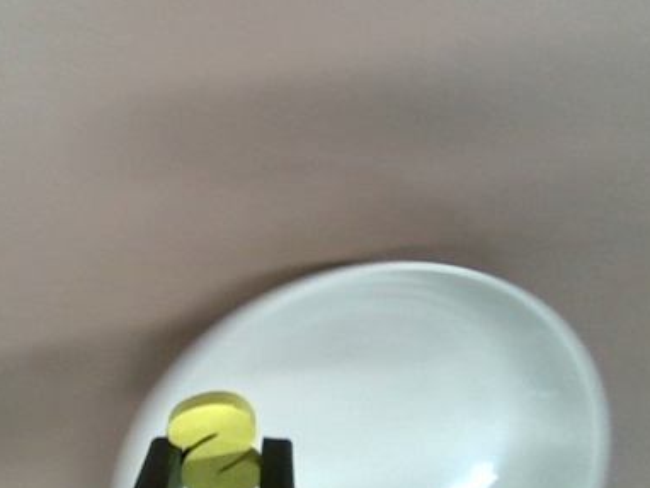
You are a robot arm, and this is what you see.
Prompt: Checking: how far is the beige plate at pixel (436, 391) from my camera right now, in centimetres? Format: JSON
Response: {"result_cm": 27.8}

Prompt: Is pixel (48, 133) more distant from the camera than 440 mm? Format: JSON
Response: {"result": false}

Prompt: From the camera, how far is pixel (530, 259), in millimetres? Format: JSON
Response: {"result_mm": 277}

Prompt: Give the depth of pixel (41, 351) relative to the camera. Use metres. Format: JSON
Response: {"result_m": 0.237}

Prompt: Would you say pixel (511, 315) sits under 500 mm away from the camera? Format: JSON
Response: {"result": true}

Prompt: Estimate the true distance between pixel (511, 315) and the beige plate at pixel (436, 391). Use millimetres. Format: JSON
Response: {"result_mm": 47}

